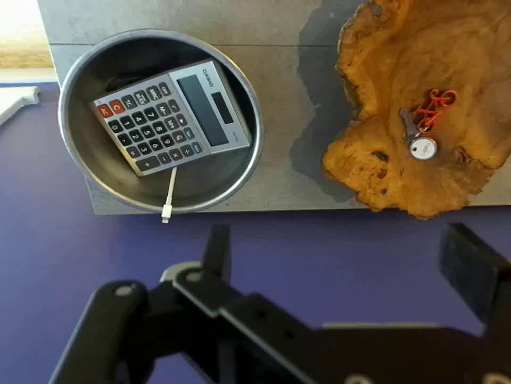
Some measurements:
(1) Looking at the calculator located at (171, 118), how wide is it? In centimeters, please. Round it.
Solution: ~10 centimeters
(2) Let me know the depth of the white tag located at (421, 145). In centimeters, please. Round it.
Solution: ~48 centimeters
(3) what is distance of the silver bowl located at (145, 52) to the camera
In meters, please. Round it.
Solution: ~0.39 meters
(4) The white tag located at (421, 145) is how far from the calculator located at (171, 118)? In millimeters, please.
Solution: ~297 millimeters
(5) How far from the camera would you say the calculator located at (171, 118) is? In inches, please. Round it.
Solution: ~16 inches
